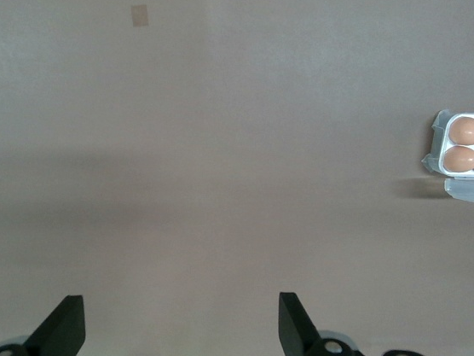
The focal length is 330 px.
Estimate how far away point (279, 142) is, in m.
0.540
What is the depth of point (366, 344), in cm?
63.1
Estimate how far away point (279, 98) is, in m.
0.523
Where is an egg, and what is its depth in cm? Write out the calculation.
Position in the image: (461, 129)
Opposite edges: (461, 117), (461, 143)
Size in the image = 143 - 117 = 26 px
True size ≈ 4.0 cm
Distance = focal length × true size / size in the image = 330 × 4.0 / 26 = 50.8 cm
